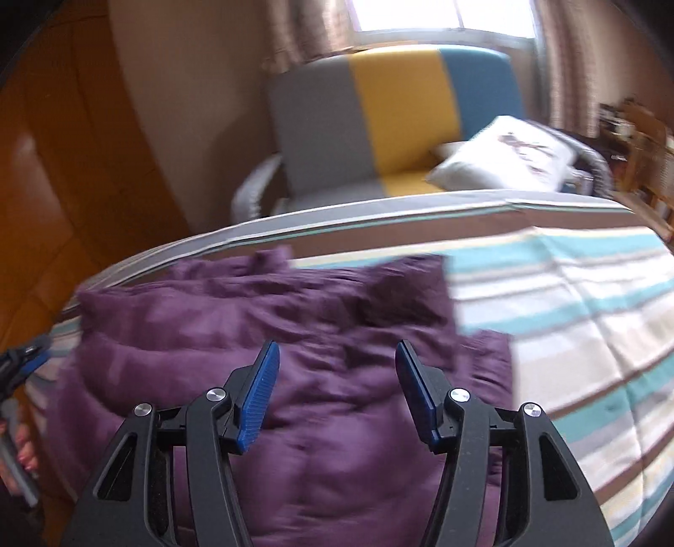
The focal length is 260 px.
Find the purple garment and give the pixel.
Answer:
(294, 336)

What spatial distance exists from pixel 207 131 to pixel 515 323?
157.9 centimetres

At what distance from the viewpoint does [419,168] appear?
0.927m

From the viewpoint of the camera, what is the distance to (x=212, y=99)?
102.0 cm

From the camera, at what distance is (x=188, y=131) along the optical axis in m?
1.136

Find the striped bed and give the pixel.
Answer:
(568, 303)

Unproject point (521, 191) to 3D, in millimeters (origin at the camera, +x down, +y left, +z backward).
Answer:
(-143, -294, -320)

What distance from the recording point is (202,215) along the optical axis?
152.4cm

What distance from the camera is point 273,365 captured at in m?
0.104

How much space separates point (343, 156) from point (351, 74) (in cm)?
35.4

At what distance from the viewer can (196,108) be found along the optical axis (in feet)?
3.424

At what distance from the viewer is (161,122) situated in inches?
41.90

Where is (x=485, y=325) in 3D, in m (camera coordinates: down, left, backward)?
(0.039, -0.127, -0.196)

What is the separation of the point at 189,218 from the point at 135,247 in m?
0.522

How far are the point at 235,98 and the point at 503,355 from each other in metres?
1.487

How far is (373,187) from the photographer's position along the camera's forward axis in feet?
2.938

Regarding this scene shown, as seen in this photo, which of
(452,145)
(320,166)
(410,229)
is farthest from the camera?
(320,166)

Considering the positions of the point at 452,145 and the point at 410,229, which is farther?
the point at 452,145

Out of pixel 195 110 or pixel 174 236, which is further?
pixel 174 236
